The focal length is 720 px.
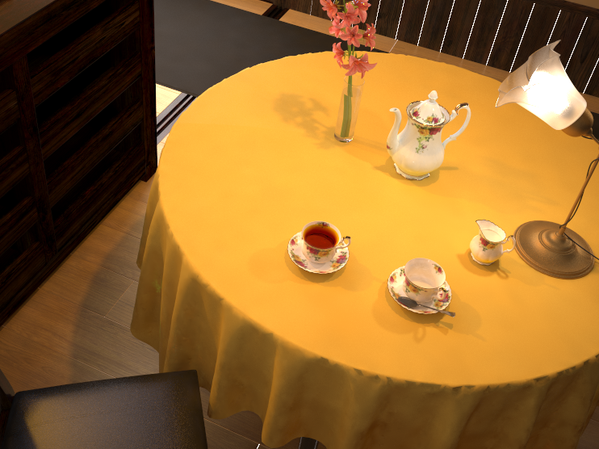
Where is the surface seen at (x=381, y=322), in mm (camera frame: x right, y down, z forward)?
(175, 210, 1555)

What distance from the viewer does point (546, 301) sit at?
166 centimetres

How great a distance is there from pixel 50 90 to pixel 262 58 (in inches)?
68.5

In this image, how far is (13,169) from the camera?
1.98m

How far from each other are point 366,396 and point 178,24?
2.80 metres

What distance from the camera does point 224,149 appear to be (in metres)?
1.92

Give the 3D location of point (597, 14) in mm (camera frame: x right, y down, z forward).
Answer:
(1420, -999, 3438)

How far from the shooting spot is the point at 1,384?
1.55 meters

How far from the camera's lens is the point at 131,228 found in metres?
2.64

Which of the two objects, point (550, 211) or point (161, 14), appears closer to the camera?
point (550, 211)

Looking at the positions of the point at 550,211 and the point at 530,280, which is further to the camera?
the point at 550,211

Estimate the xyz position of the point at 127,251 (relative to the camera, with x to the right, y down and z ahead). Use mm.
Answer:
(-620, 97, 2553)

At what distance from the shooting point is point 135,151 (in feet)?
8.70

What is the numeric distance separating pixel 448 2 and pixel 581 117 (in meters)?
2.34

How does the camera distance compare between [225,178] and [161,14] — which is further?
[161,14]

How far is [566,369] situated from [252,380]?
67 cm

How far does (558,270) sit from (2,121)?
57.3 inches

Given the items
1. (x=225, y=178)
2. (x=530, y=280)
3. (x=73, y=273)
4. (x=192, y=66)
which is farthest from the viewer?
(x=192, y=66)

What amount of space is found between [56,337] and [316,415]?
3.40 ft

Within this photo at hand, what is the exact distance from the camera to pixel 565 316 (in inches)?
64.3

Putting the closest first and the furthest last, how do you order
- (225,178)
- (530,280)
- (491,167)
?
(530,280)
(225,178)
(491,167)

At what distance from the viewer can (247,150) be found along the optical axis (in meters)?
1.93

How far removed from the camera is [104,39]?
219 centimetres
